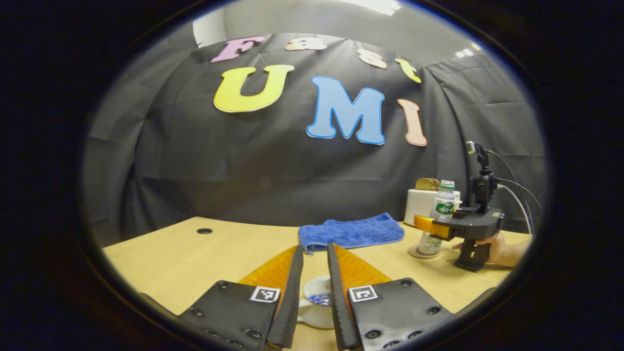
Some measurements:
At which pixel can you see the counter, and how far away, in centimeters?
[195, 253], 25.3 centimetres
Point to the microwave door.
No microwave door in this image.
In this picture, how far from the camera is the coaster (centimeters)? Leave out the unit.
29.0
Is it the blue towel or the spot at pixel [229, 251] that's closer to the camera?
spot at pixel [229, 251]
